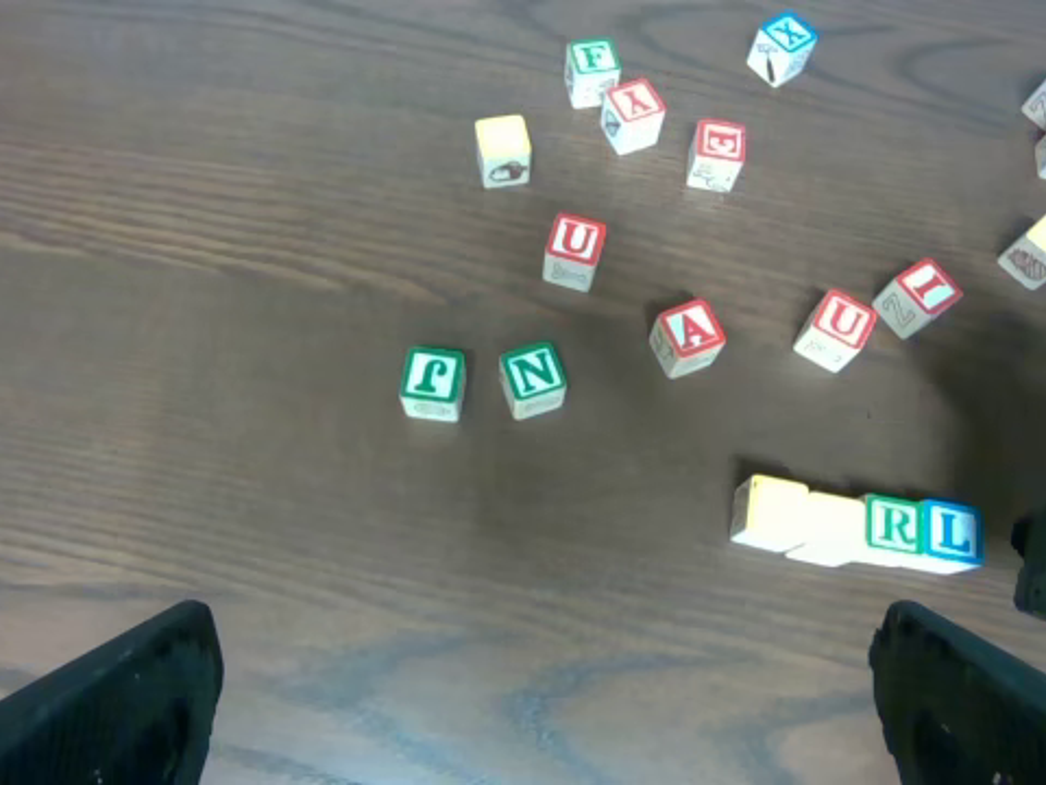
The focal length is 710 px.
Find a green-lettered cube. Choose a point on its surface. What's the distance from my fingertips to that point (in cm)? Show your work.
Where the fingertips would meet: pixel (533, 643), depth ≈ 9.5 cm
Green-lettered cube: pixel (432, 382), depth ≈ 37.3 cm
Forward = object depth − fingertip depth = 37.3 − 9.5 = 27.8 cm
Right of the fingertips ≈ -5.6 cm
Down from the fingertips ≈ -3.9 cm
Distance = √(forward² + right² + down²) = √(27.8² + (-5.6)² + (-3.9)²) = 28.6 cm
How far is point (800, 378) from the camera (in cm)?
41.7
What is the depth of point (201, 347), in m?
0.406
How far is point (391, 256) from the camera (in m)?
0.434
